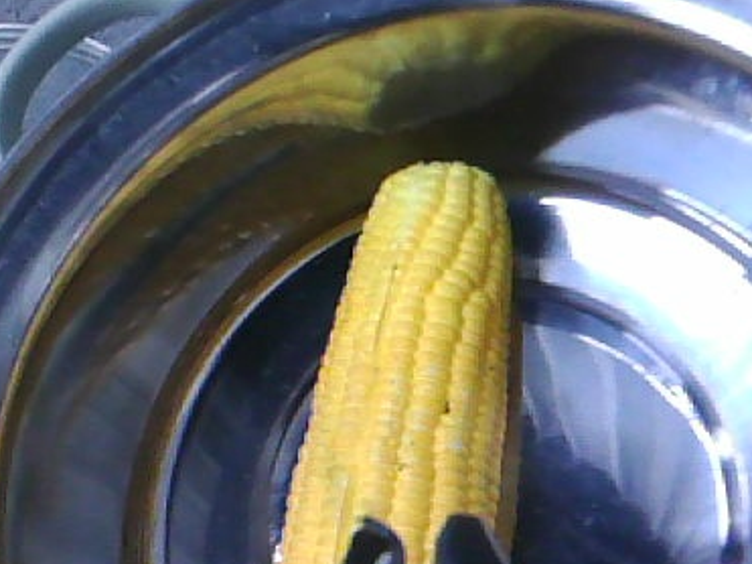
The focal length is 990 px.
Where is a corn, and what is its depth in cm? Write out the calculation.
Position in the image: (408, 410)
Endpoints: (299, 460), (498, 482)
Apparent span = sqrt((498 - 299)**2 + (482 - 460)**2) = 200 px
True span ~ 4.8 cm
Distance from the camera = focal length * true span / apparent span = 990 * 4.8 / 200 = 23.8 cm
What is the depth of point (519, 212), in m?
0.277
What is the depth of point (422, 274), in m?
0.241
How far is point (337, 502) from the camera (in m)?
0.222
